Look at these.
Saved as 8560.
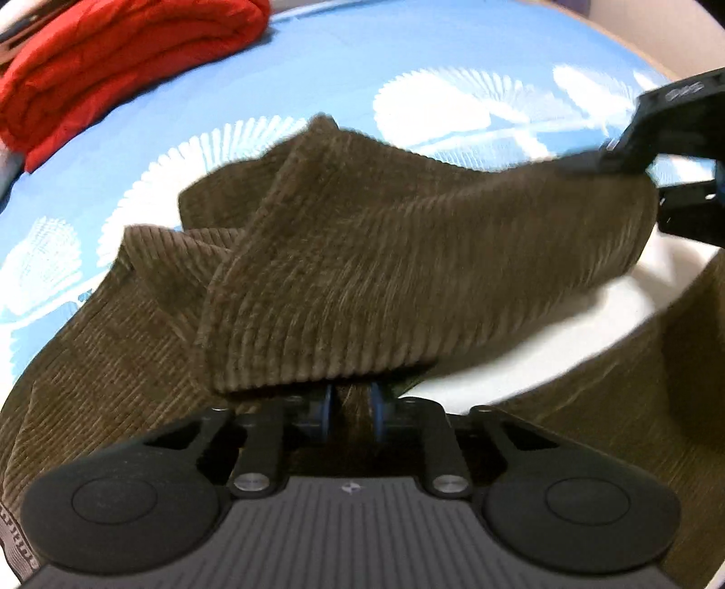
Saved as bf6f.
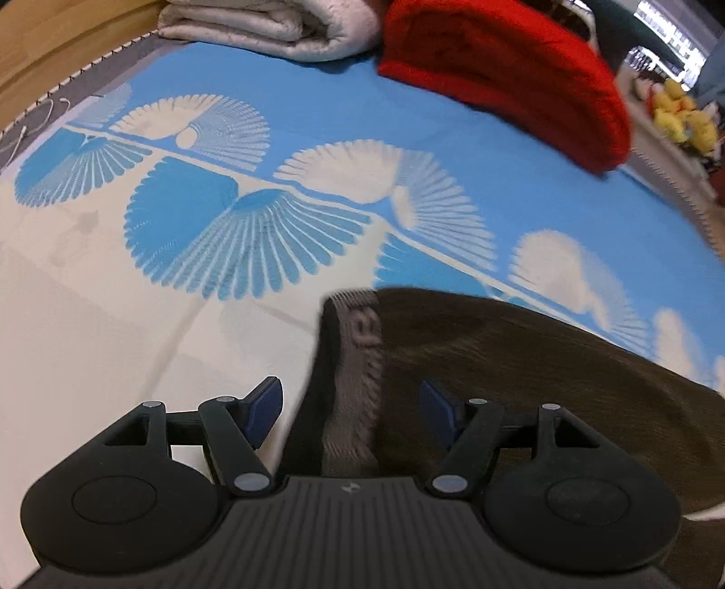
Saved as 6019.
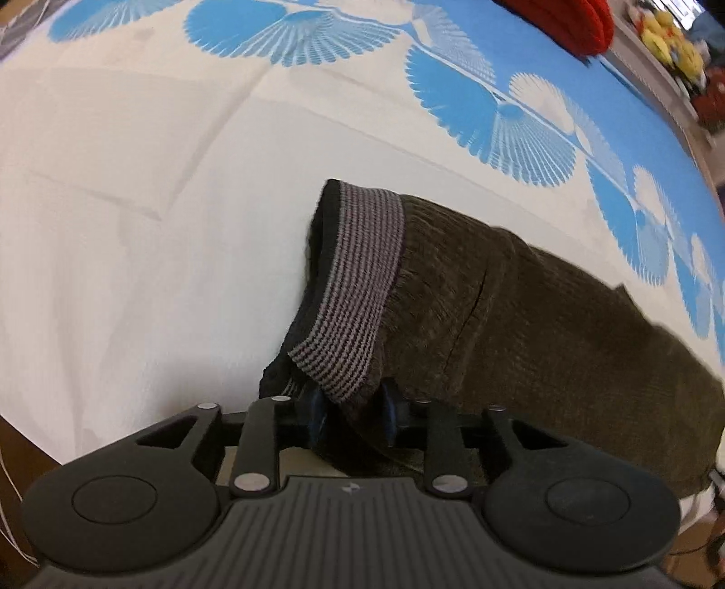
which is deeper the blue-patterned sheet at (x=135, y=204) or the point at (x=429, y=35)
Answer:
Of the blue-patterned sheet at (x=135, y=204) and the point at (x=429, y=35), the camera is farther from the point at (x=429, y=35).
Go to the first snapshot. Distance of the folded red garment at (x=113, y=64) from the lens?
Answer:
The estimated depth of the folded red garment at (x=113, y=64) from the camera is 359 mm.
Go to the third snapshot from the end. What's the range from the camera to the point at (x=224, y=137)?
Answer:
The depth of the point at (x=224, y=137) is 320 mm.
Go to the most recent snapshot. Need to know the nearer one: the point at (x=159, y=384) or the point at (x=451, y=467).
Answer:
Weighing the point at (x=159, y=384) against the point at (x=451, y=467) for camera distance, the nearer is the point at (x=451, y=467).
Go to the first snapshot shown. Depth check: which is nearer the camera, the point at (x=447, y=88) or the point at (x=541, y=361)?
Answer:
Between the point at (x=541, y=361) and the point at (x=447, y=88), the nearer to the camera turns out to be the point at (x=541, y=361).
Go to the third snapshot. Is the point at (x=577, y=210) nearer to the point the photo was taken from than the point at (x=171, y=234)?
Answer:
Nope.
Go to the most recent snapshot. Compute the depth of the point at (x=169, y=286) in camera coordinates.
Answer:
The camera is separated from the point at (x=169, y=286) by 204 mm.
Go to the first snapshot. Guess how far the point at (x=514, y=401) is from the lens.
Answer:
The point at (x=514, y=401) lies at roughly 155 mm from the camera.
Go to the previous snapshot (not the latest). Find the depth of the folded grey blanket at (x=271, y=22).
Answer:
The depth of the folded grey blanket at (x=271, y=22) is 481 mm.
